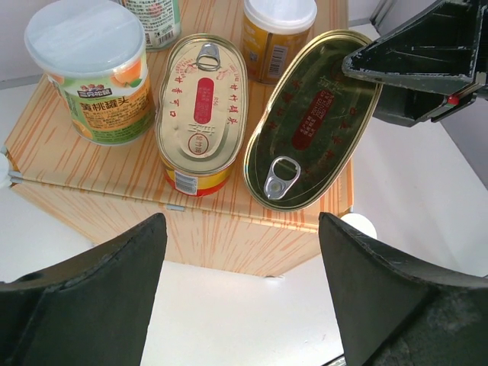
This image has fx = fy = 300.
Holding the camera still, in which sideways direction must the oval tin at (319, 110) be moved to be centred in the image?
[1] right
[2] left
=> 2
With the oval tin at (319, 110) as the reference, is the orange label at (268, 52) down or up on screen?
[1] down
[2] up
=> 2
Is the oval tin at (319, 110) thinner than 100 millimetres across?
[1] No
[2] Yes
=> 2
